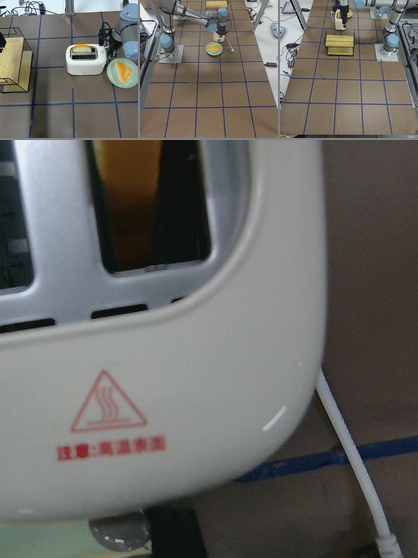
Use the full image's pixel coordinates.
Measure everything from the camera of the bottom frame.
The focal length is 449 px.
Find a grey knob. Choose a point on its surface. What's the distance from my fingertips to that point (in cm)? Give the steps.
Where the fingertips would meet: pixel (172, 539), depth ≈ 16.0 cm
Grey knob: pixel (119, 534), depth ≈ 12.7 cm
Ahead = object depth − fingertip depth = 12.7 − 16.0 = -3.3 cm
Right of the fingertips ≈ -1.8 cm
Down from the fingertips ≈ -1.4 cm
Straight-line distance = √(ahead² + right² + down²) = √((-3.3)² + (-1.8)² + (-1.4)²) = 4.0 cm
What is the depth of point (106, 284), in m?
0.11
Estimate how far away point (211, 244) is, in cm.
10.5
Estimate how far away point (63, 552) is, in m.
0.27
